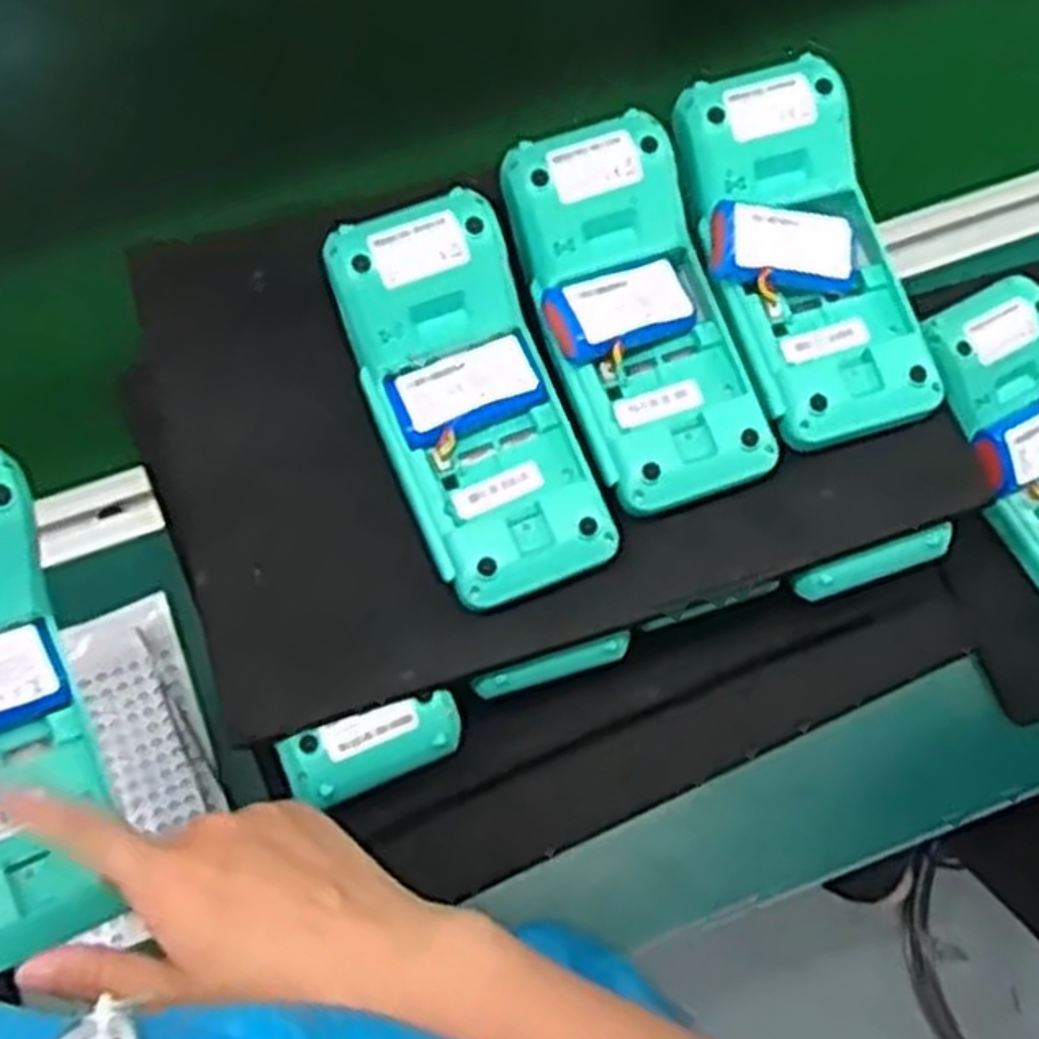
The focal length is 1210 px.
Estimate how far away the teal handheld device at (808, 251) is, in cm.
56.0
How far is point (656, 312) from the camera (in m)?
0.53
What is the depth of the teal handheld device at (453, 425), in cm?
53.3
